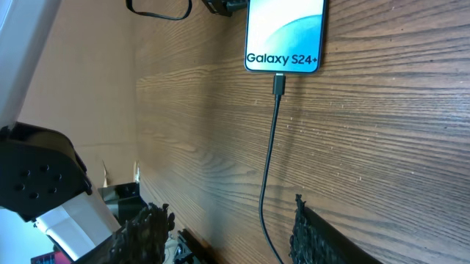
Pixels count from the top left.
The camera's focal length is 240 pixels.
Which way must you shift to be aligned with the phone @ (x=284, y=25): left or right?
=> right
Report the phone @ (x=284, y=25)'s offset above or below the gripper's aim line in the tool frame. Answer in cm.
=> up by 6.9 cm
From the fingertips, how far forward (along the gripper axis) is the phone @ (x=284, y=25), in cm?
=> about 19.0 cm
